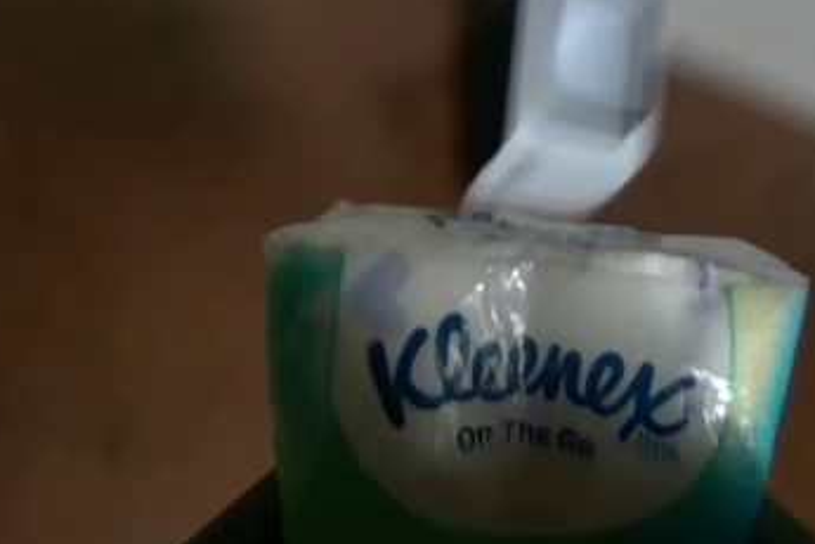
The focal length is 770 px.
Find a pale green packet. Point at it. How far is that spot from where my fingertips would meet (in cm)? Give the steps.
Where the fingertips would meet: pixel (490, 498), depth ≈ 9.5 cm
Pale green packet: pixel (530, 367), depth ≈ 7.5 cm
Forward = object depth − fingertip depth = 7.5 − 9.5 = -2.0 cm
Right of the fingertips ≈ 0.4 cm
Down from the fingertips ≈ -2.0 cm
Straight-line distance = √(forward² + right² + down²) = √((-2.0)² + 0.4² + (-2.0)²) = 2.9 cm
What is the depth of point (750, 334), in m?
0.076
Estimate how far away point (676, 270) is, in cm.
7.6
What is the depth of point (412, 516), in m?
0.075
